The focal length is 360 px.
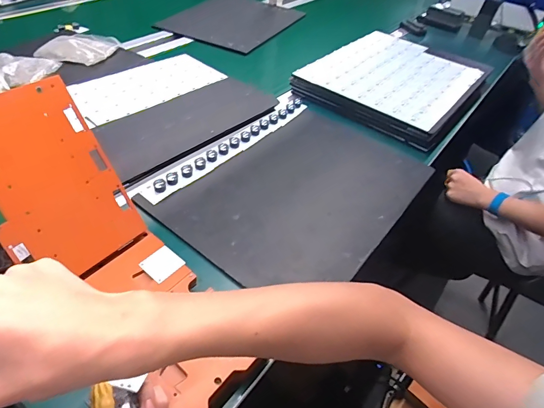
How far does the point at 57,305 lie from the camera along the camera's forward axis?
8.44 inches

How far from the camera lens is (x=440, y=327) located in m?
0.323

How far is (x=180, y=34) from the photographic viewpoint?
1124 mm

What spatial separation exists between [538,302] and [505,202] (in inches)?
38.18

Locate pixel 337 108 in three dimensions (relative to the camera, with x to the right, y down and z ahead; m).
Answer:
(0.153, -0.226, 0.881)

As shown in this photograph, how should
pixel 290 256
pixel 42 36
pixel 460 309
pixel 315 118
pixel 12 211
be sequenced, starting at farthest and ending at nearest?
pixel 460 309 → pixel 42 36 → pixel 315 118 → pixel 290 256 → pixel 12 211

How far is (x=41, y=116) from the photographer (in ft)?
1.369

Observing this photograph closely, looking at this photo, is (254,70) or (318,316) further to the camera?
(254,70)

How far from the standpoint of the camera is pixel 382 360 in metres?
0.334

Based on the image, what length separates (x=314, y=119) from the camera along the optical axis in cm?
84.4

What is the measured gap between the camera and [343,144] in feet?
2.553

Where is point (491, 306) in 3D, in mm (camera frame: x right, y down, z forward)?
(804, 378, 1435)

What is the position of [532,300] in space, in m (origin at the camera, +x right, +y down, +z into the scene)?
(1.033, 0.387, 1.567)

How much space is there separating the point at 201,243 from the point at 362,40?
85.8cm

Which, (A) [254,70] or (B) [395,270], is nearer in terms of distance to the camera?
(A) [254,70]

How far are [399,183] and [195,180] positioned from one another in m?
0.390

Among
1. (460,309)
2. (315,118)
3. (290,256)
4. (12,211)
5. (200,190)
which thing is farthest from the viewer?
(460,309)

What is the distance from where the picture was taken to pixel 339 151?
766mm

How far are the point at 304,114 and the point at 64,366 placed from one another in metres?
0.753

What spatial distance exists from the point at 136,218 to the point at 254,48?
797 millimetres

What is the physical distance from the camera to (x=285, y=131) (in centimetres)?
80.4

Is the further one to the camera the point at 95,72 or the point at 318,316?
the point at 95,72

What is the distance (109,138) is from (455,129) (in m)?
0.755
